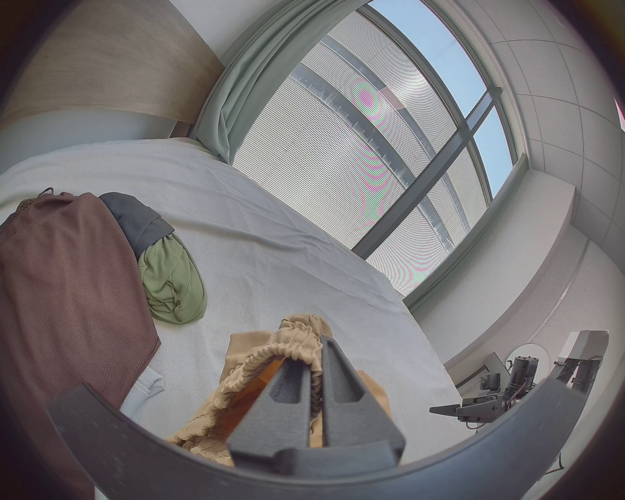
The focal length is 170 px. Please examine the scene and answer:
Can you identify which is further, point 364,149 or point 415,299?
point 415,299

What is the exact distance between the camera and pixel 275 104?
2.705 ft

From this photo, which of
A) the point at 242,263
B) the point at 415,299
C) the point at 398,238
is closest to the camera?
the point at 242,263

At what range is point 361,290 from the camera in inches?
30.60

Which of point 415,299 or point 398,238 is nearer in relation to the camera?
point 398,238

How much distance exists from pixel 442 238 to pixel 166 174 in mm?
2200

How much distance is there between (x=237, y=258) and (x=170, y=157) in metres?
0.520

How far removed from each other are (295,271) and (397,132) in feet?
4.372

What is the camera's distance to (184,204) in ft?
1.189

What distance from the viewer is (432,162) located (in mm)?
1215

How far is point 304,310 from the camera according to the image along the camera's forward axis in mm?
396

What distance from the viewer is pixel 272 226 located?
2.135 feet

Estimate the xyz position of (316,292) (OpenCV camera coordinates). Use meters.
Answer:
(0.012, 0.126, 0.497)

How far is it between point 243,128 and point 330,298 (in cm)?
102.2

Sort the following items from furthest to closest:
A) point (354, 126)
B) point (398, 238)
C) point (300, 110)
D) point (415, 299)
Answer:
point (415, 299)
point (398, 238)
point (354, 126)
point (300, 110)

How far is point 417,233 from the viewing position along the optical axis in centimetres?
146.3

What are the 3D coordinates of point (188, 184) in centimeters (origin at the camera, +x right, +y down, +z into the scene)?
(-39.0, -21.0, 43.6)

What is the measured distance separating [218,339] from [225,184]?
2.086ft

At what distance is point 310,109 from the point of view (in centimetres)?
88.7

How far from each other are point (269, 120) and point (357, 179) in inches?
29.86

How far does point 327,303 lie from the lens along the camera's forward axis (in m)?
0.491

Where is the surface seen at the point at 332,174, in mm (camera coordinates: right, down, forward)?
(148, -550, 1160)
